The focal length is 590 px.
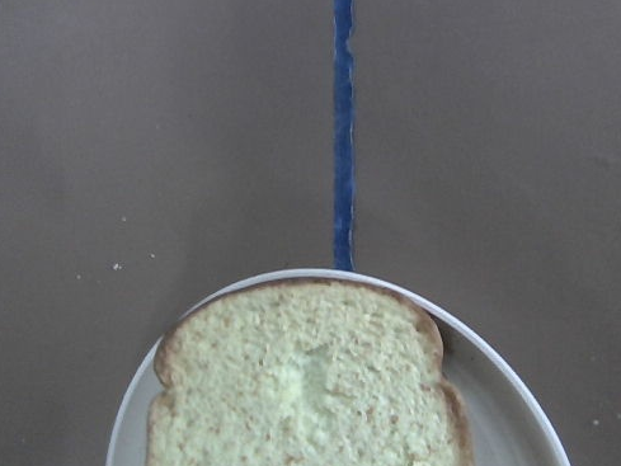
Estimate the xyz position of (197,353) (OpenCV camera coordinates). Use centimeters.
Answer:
(-4.1, 4.3, 21.6)

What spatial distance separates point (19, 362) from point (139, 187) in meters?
0.121

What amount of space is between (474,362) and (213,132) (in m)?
0.161

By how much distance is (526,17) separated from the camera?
0.235 metres

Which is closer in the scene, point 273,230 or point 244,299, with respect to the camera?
point 244,299

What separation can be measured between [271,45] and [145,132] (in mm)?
80

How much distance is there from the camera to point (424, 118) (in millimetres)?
250

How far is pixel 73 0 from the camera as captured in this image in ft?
1.064

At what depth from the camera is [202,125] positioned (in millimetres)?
292

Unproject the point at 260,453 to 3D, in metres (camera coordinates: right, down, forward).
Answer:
(-0.017, 0.076, 0.206)

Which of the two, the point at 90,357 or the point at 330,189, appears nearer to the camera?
the point at 330,189

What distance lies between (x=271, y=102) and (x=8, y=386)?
0.215m

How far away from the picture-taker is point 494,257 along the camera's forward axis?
238 millimetres

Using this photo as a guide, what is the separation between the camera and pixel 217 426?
210 mm

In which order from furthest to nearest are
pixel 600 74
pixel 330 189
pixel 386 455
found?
pixel 330 189 > pixel 600 74 > pixel 386 455

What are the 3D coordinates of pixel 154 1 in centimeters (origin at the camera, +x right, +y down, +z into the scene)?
(-8.1, -12.0, 30.4)

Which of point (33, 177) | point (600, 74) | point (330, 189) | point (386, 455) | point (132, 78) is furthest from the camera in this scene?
point (33, 177)

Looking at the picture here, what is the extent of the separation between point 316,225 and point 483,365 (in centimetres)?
9.4

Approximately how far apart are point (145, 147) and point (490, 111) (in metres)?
0.172

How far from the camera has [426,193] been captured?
0.249 m

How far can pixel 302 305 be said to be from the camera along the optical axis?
0.700ft

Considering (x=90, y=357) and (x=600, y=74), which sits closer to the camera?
(x=600, y=74)

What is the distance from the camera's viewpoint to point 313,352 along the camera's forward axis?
0.210 metres
